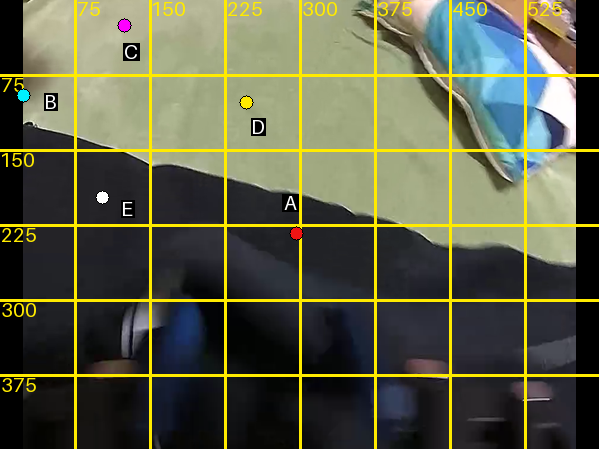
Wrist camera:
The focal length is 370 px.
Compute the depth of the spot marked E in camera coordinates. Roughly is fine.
0.21 m.

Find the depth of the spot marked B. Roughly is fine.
0.26 m.

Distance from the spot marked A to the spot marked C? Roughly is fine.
0.34 m.

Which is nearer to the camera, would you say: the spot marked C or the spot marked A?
The spot marked A.

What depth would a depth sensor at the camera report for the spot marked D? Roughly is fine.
0.32 m.

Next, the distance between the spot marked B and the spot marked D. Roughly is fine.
0.22 m.

